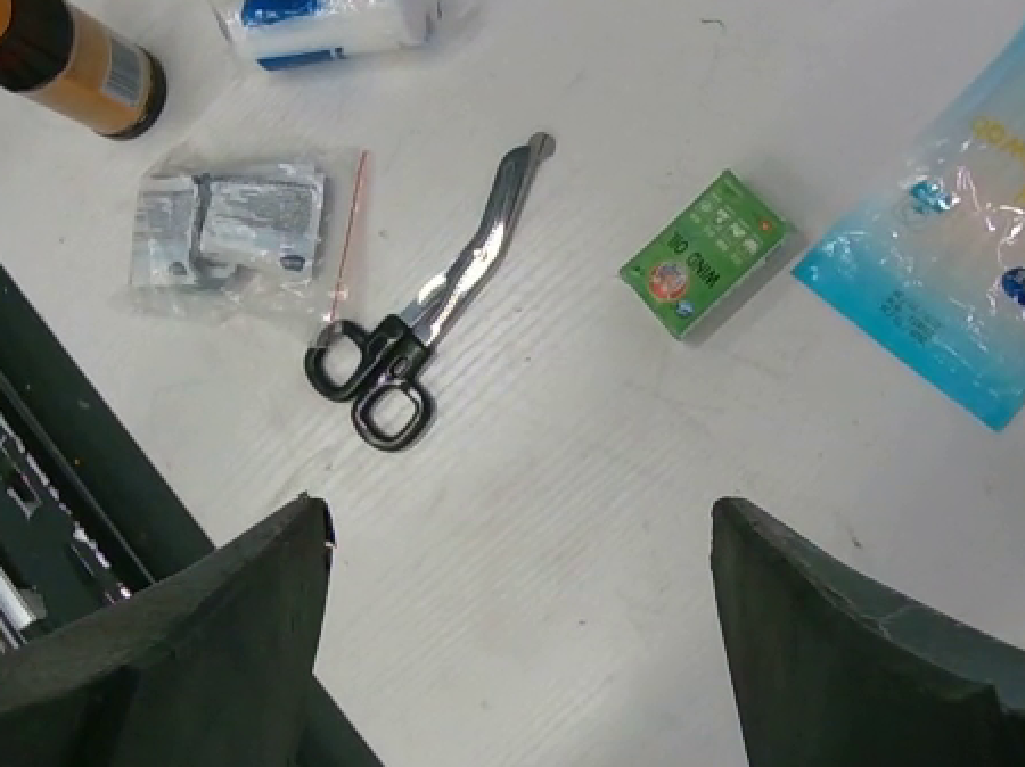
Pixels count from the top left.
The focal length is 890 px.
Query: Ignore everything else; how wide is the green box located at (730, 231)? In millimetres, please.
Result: 34 mm.
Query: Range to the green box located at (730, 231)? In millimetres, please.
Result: 326 mm.
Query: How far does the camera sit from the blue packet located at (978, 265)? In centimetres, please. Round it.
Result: 31 cm.
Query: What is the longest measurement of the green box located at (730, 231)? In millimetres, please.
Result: 55 mm.
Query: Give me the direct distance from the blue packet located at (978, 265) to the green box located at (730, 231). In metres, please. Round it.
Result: 0.09 m.
